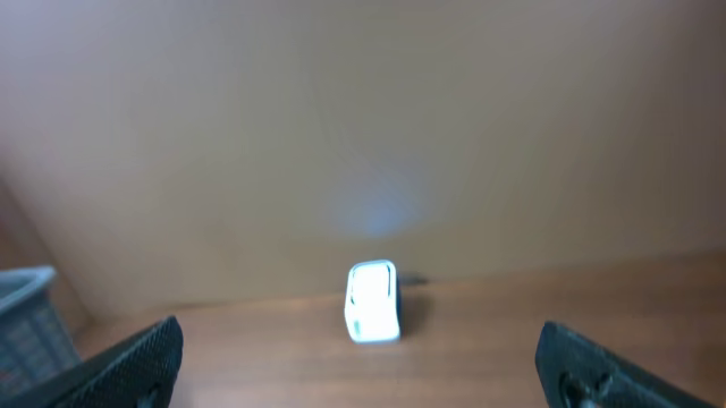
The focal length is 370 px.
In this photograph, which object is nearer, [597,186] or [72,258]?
[597,186]

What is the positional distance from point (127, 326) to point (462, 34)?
0.990 m

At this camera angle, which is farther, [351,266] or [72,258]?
[72,258]

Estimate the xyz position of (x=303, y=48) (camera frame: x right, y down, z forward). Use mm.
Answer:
(-92, -254, 601)

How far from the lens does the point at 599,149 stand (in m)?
0.569

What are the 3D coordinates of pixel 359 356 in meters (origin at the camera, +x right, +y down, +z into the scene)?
(-0.001, 0.255, 0.609)

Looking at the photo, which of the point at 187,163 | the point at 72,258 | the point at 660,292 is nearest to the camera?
the point at 660,292

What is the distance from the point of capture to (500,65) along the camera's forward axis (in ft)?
1.805

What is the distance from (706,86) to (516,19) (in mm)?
275

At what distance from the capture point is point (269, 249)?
790mm

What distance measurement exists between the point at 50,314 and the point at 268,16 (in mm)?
569

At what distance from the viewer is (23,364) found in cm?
51.2

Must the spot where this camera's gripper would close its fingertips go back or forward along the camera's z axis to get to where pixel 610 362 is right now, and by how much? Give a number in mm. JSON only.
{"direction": "back", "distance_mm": 25}

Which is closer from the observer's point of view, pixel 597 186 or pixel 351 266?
pixel 597 186

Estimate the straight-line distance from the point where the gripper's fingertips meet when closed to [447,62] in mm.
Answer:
549

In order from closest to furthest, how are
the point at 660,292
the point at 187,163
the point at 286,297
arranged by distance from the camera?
the point at 660,292, the point at 187,163, the point at 286,297

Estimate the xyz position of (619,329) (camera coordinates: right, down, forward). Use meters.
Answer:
(0.370, 0.180, 0.517)

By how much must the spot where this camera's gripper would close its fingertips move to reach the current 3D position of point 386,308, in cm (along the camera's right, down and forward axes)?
(4.4, 14.1, 51.6)

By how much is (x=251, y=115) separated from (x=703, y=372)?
0.745m

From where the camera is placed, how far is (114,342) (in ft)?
2.823

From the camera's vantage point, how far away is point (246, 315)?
810 mm

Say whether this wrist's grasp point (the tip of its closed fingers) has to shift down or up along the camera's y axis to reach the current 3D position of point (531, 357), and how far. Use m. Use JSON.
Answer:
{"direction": "down", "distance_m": 0.184}

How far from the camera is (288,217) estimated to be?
745 millimetres

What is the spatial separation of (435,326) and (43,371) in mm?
599

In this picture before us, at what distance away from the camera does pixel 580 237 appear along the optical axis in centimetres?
63.3

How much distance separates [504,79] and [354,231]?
0.376m

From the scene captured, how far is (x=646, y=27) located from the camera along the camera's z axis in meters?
0.493
